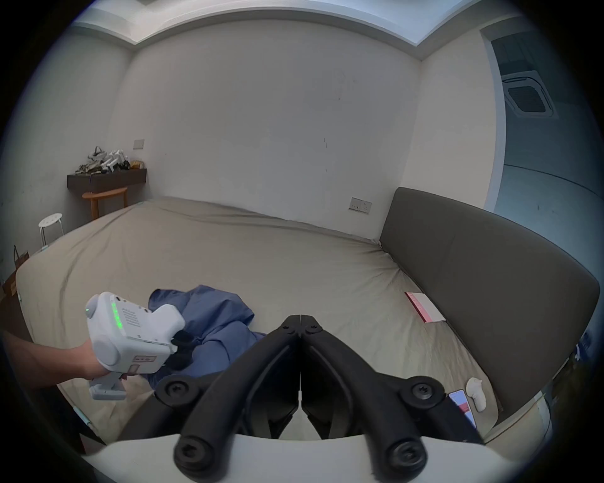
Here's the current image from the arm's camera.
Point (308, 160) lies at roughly 1.239 m from the camera.
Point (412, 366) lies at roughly 0.373 m from the camera.
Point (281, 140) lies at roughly 1.182 m from the camera.
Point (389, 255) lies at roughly 1.209 m from the camera.
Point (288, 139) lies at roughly 1.177 m from the camera.
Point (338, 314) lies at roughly 0.550 m from the camera.
